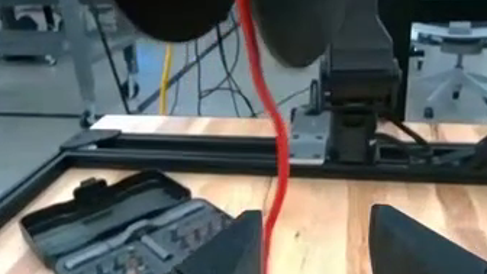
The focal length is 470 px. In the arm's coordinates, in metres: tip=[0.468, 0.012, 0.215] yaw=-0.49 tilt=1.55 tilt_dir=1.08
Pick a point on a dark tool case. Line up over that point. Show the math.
Dark tool case: at (123, 237)
Going straight down, the gripper lands at: (322, 228)
Offset right in the image ≈ -0.162 m
Offset up in the image ≈ 0.282 m
Image right, in the arm's axes = (cos(yaw), sin(yaw)) = (cos(-0.49), sin(-0.49)) = (0.882, -0.471)
Image up, in the arm's axes = (-sin(yaw), cos(yaw)) = (0.471, 0.882)
Move = offset right * image right + offset up * image up = -0.162 * (0.882, -0.471) + 0.282 * (0.471, 0.882) = (-0.010, 0.325) m
Goal = tip + move = (0.468, 0.012) + (-0.010, 0.325) = (0.458, 0.337) m
Distance to move = sqrt((-0.010)^2 + 0.325^2) = 0.325 m
Lined up before the move (within 0.02 m)? 0.325 >= 0.02, so no
